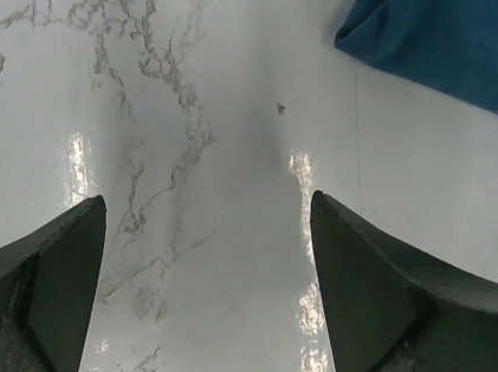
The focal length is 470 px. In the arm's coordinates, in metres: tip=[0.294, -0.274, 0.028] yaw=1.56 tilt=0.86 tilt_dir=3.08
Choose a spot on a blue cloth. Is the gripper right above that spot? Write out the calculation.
Blue cloth: pixel (469, 7)
Going straight down, the gripper lands at: (204, 202)
Gap right in the picture ≈ 0.086 m
Gap up in the picture ≈ 0.064 m
Picture right, in the arm's axes = (cos(yaw), sin(yaw)) = (cos(1.56), sin(1.56)) = (0.011, 1.000)
Picture up, in the arm's axes = (-sin(yaw), cos(yaw)) = (-1.000, 0.011)
Move = gap right · picture right + gap up · picture up = 0.086 · (0.011, 1.000) + 0.064 · (-1.000, 0.011) = (-0.063, 0.087) m
Target = tip + move = (0.294, -0.274) + (-0.063, 0.087) = (0.231, -0.187) m
Length of the move = √((-0.063)² + 0.087²) = 0.107 m
Lined up (within 0.02 m)? 0.107 ≥ 0.02, so no
